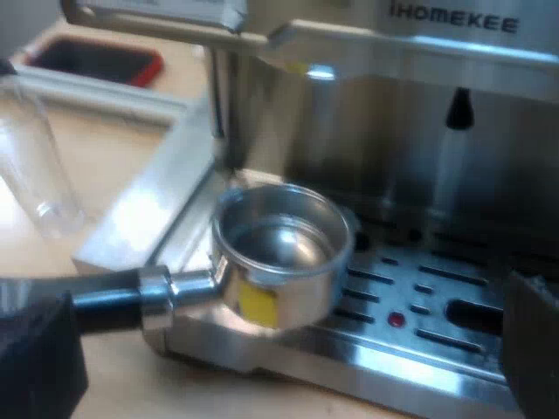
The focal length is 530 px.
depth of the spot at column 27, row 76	56.3 centimetres.
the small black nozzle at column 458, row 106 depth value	24.6 centimetres.
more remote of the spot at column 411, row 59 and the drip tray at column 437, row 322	The drip tray at column 437, row 322.
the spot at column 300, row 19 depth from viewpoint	18.8 centimetres.
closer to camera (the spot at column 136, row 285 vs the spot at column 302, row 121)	The spot at column 136, row 285.
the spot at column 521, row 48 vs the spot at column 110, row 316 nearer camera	The spot at column 521, row 48.
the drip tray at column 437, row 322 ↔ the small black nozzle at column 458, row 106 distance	12.9 centimetres.
